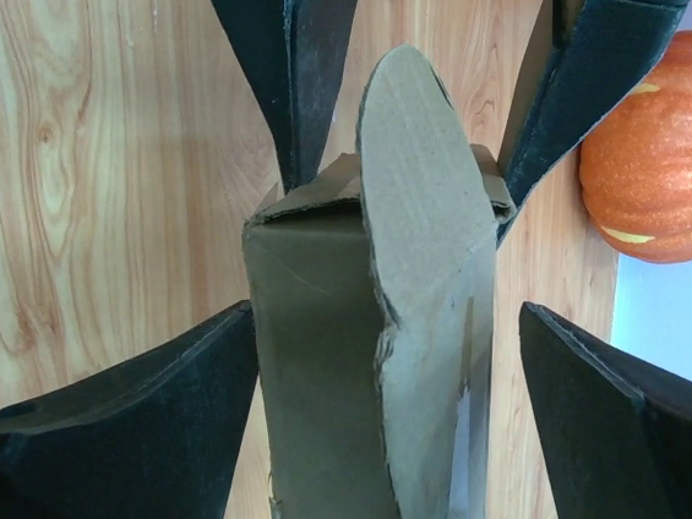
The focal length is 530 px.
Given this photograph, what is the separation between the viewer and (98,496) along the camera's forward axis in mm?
70

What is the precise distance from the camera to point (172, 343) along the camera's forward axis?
11.2 cm

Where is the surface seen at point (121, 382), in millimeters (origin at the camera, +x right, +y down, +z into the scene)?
(-37, 20, 90)

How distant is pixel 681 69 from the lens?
0.42m

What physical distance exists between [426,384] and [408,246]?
0.03 m

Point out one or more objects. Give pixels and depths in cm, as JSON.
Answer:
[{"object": "box", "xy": [322, 365], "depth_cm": 12.9}]

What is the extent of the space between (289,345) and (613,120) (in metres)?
0.43

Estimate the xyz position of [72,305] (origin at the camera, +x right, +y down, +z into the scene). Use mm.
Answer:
(-102, 17, 207)

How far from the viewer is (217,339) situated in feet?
0.37

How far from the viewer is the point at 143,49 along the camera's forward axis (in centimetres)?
20.9

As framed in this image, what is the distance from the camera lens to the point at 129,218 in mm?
216

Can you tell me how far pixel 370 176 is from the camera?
8.4 centimetres

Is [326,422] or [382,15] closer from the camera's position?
[326,422]

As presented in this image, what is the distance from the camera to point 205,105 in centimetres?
23.0

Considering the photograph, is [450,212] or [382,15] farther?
[382,15]

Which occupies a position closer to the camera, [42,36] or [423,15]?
[42,36]

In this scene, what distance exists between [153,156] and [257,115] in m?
0.05
